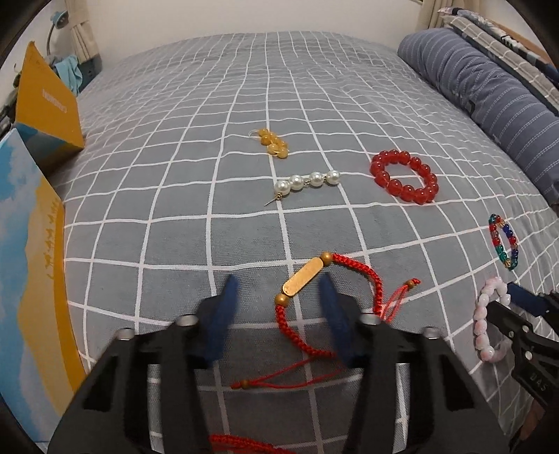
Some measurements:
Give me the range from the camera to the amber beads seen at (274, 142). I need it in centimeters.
approximately 19.8 centimeters
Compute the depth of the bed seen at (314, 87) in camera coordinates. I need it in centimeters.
approximately 33.2 centimeters
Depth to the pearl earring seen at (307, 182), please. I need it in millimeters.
approximately 163 millimeters
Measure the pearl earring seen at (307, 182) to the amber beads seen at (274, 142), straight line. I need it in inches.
approximately 2.6 inches
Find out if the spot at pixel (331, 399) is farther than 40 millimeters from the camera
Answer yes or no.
yes
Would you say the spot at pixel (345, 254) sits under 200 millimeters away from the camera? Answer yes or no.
yes
